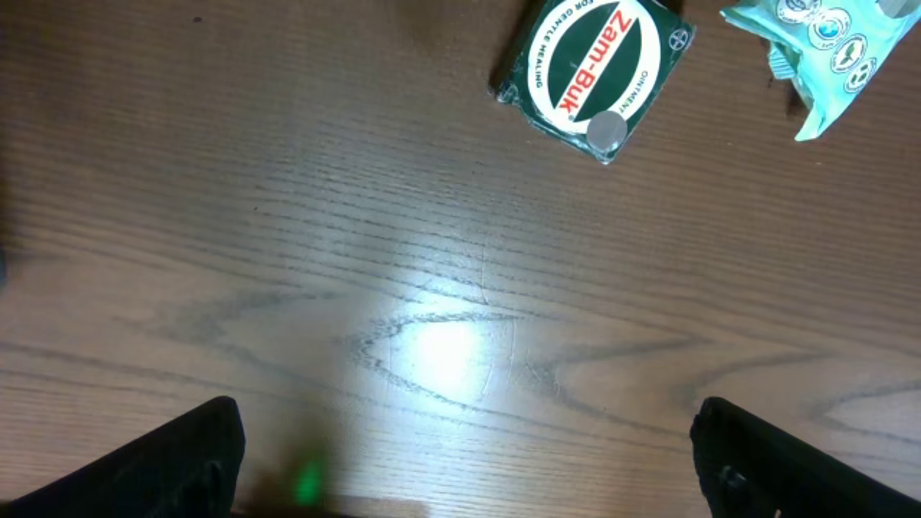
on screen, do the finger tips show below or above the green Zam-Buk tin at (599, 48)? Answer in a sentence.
In the frame, the finger tips are below the green Zam-Buk tin at (599, 48).

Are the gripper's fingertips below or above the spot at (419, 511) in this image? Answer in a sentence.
The gripper's fingertips appear above the spot at (419, 511) in the image.

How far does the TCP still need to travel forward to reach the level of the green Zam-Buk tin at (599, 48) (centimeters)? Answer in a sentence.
I'd say 13.5 centimeters.

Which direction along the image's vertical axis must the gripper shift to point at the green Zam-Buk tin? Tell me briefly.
Should be up.

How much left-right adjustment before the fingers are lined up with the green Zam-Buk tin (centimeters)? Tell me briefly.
Roughly 5.5 centimeters to the right.

